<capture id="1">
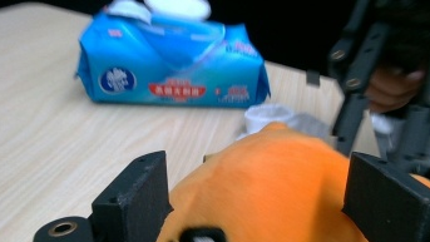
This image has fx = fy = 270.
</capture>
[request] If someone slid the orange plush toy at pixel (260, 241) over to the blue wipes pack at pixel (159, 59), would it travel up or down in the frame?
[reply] Up.
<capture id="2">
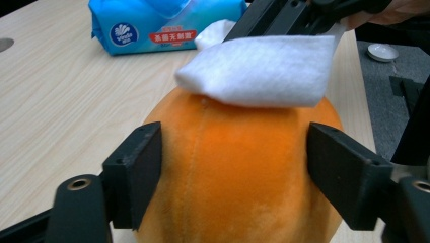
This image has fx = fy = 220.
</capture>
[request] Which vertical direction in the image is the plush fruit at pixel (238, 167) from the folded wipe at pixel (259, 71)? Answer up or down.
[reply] Down.
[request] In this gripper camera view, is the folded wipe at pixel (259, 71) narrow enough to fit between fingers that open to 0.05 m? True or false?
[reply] True.
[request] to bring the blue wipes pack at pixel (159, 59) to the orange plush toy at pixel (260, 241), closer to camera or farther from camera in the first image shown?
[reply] Closer.
